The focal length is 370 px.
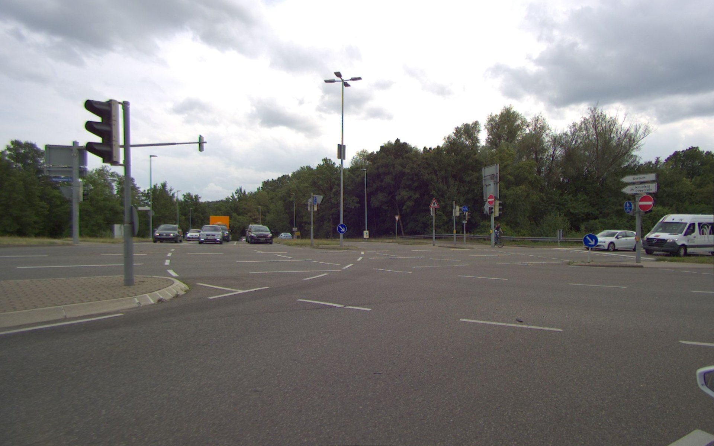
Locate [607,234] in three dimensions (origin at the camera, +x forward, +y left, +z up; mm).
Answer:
(25530, -17286, -605)

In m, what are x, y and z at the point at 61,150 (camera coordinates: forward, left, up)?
(20.92, 17.02, 4.11)

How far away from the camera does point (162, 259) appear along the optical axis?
1248 cm

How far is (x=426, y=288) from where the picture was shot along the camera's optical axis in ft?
26.6

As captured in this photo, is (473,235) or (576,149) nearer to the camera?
(473,235)

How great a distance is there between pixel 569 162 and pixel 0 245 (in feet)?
191

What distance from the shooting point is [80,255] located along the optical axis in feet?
41.4

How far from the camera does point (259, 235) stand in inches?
1129

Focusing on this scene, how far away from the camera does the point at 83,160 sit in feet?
69.3

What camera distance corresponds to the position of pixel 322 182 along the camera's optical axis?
1952 inches

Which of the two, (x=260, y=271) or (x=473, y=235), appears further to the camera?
(x=473, y=235)

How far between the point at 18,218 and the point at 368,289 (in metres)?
72.4

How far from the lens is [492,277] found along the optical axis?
10.4 metres

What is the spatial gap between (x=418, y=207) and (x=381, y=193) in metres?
5.04

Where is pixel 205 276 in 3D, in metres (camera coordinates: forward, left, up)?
(9.06, 3.81, -1.21)

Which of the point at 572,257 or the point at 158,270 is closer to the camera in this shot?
the point at 158,270

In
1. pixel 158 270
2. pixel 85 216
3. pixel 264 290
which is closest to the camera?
pixel 264 290

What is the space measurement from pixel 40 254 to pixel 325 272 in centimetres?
1000

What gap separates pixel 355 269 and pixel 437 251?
9401mm

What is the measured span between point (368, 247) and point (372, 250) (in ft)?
7.21

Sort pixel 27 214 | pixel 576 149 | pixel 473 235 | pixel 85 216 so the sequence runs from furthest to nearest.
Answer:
1. pixel 85 216
2. pixel 27 214
3. pixel 576 149
4. pixel 473 235

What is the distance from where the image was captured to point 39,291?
20.1 feet

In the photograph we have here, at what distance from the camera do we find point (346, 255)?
16.7 meters
